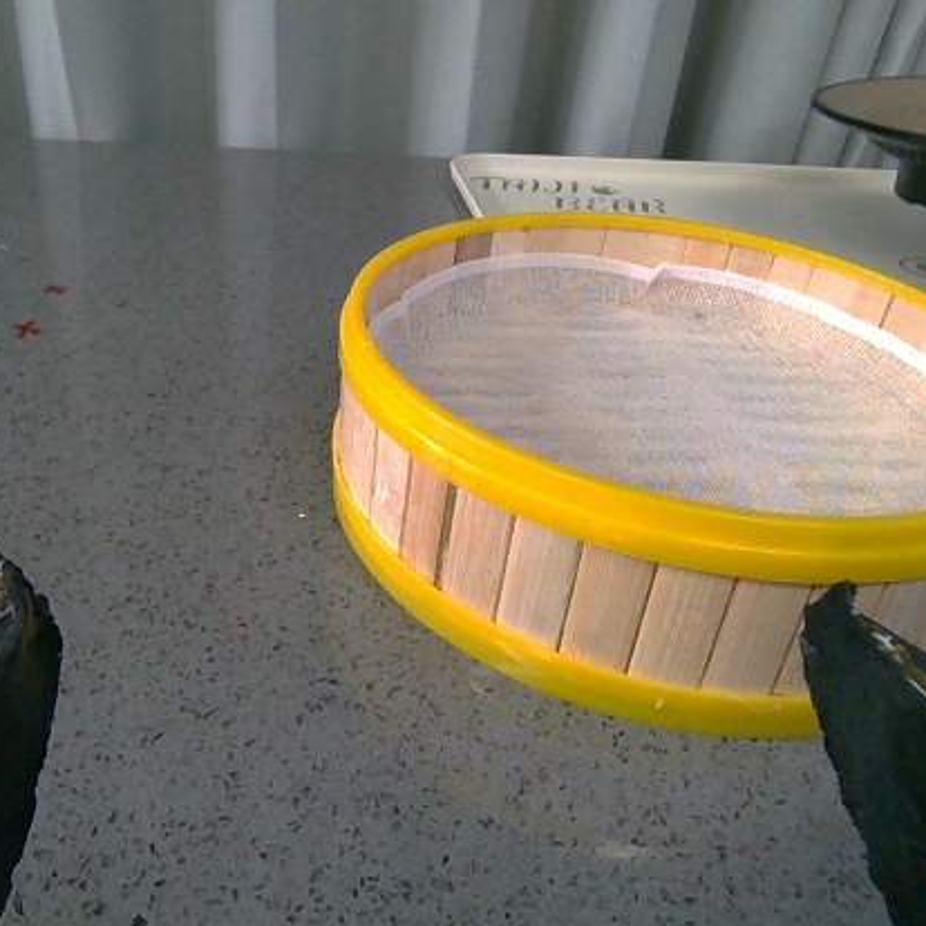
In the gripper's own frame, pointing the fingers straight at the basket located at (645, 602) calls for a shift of 2.5in to the right and 2.8in down.
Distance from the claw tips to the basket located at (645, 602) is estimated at 5.2in.
